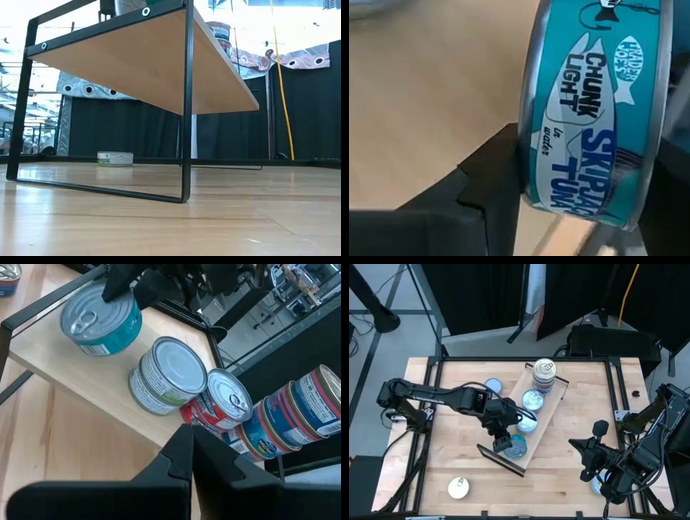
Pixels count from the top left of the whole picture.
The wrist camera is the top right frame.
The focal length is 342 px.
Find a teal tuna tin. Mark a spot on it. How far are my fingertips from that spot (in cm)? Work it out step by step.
Where the fingertips would meet: pixel (569, 144), depth ≈ 11.0 cm
Teal tuna tin: pixel (593, 103), depth ≈ 8.2 cm
Ahead = object depth - fingertip depth = 8.2 - 11.0 = -2.8 cm
Right of the fingertips ≈ 0.3 cm
Down from the fingertips ≈ -1.5 cm
Total distance = √(ahead² + right² + down²) = √((-2.8)² + 0.3² + (-1.5)²) = 3.2 cm
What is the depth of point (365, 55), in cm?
13.0
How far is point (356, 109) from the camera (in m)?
0.129
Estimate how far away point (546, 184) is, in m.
0.089
